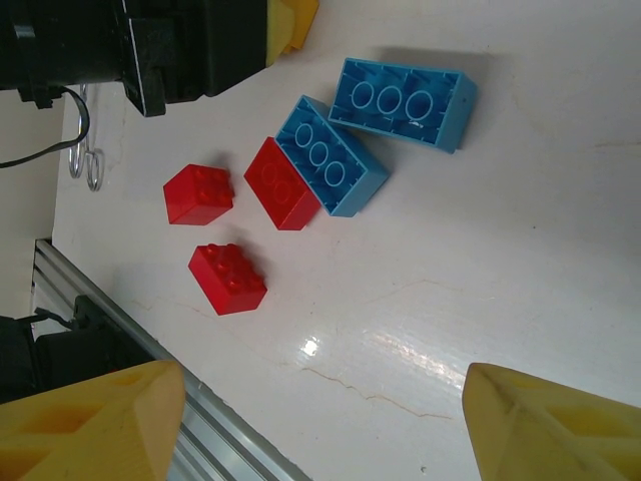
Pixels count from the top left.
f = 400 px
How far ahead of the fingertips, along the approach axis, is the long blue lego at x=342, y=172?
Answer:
The long blue lego at x=342, y=172 is 13.1 cm ahead.
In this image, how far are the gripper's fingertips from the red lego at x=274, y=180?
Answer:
I'd put it at 15.7 cm.
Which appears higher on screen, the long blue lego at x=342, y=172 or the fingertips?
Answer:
In the image, the long blue lego at x=342, y=172 appears higher than the fingertips.
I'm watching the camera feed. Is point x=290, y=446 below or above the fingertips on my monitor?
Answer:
In the picture, point x=290, y=446 is below the fingertips.
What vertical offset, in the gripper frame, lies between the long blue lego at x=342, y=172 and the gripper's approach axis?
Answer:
Target offset 1.1 cm up.
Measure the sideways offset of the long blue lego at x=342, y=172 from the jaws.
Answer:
Looks like 1.0 cm right.
